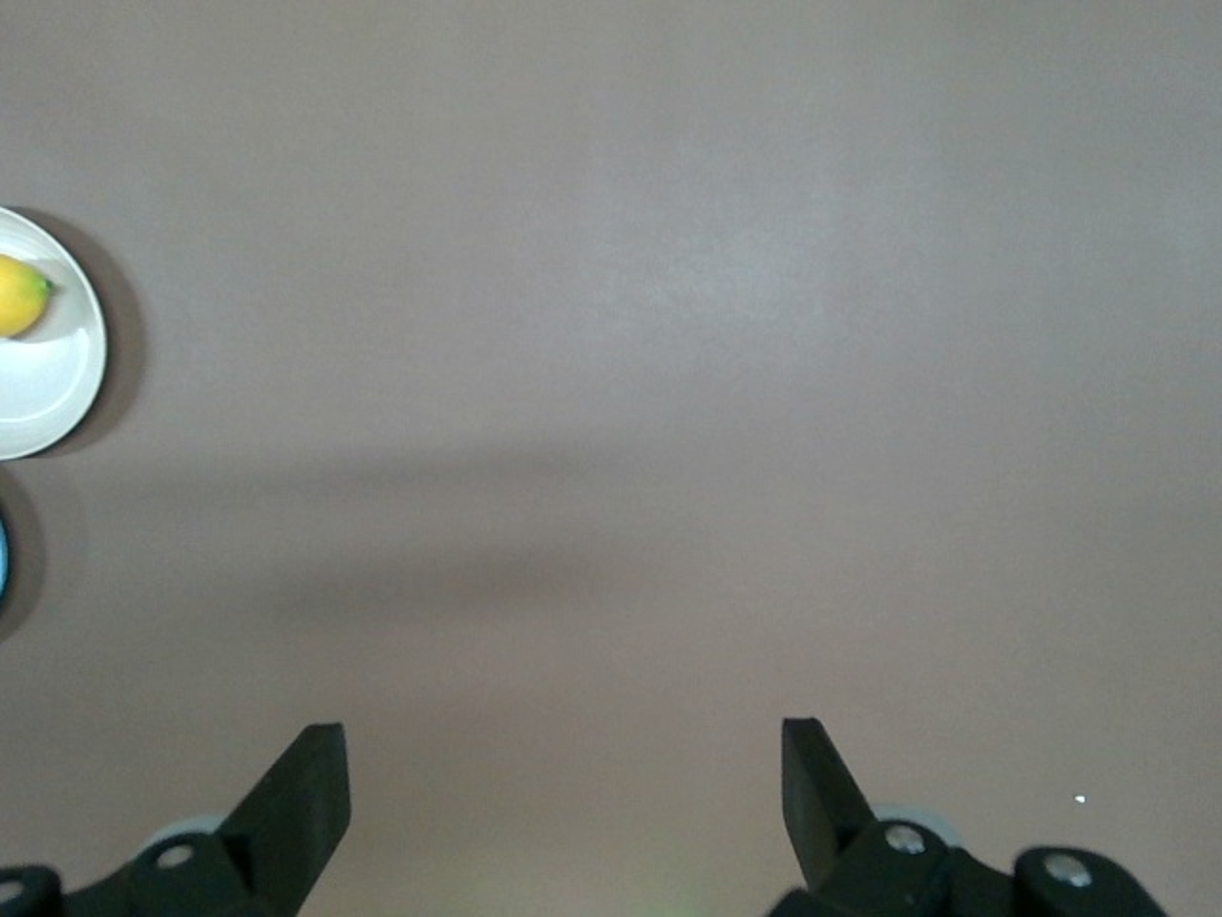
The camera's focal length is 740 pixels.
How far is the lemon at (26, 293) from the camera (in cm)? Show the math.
Real span ≈ 5.0 cm
Edge pixels: (26, 264), (26, 331)
Span in the image = 331 - 264 = 67 px
Distance = focal length * real span / span in the image = 740 * 5.0 / 67 = 55.2 cm
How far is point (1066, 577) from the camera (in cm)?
62.9
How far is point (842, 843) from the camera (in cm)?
11.3
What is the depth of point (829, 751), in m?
0.132
